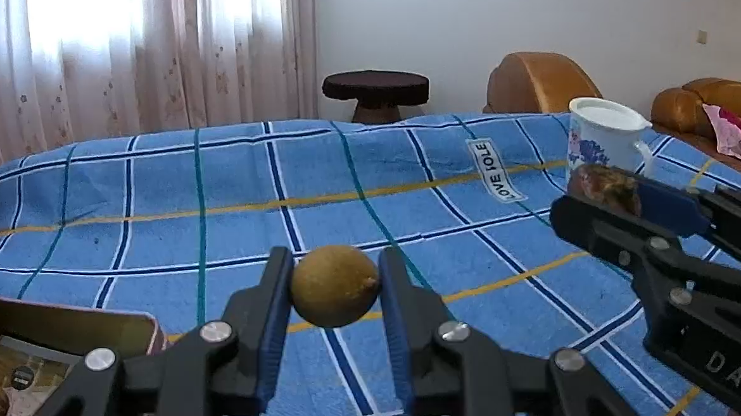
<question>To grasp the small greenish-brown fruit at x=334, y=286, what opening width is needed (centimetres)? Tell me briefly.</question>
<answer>2.5 cm wide.</answer>
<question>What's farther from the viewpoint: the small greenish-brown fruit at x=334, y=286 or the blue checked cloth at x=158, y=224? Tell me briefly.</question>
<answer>That's the blue checked cloth.</answer>
